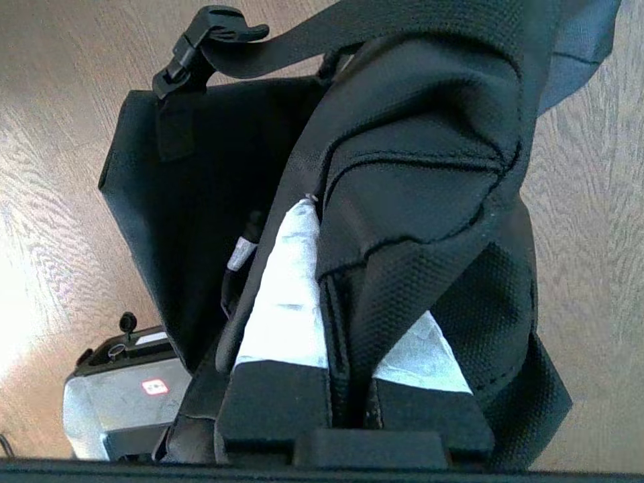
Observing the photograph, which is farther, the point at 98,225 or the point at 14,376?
the point at 14,376

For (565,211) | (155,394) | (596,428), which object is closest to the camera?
(155,394)

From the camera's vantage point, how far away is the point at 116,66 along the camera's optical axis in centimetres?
58.3

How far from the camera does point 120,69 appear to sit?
1.919ft

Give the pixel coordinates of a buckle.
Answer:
(194, 46)

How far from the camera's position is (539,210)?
25.75 inches

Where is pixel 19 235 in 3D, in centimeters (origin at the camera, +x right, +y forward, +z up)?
(-54.1, 73.5, 1.1)

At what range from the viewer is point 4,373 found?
0.919 meters

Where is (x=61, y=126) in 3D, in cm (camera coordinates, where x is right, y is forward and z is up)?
(-39.7, 63.2, 17.5)

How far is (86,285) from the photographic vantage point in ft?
2.539

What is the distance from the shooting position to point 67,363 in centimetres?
88.6

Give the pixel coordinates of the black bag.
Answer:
(422,154)

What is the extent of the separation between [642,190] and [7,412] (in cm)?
136.3

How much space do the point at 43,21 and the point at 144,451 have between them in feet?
2.012

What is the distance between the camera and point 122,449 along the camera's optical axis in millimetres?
594

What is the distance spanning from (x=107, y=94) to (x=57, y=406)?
0.776 metres

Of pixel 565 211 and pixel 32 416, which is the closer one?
pixel 565 211

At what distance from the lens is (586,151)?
2.015 ft

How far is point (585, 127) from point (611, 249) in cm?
19.4
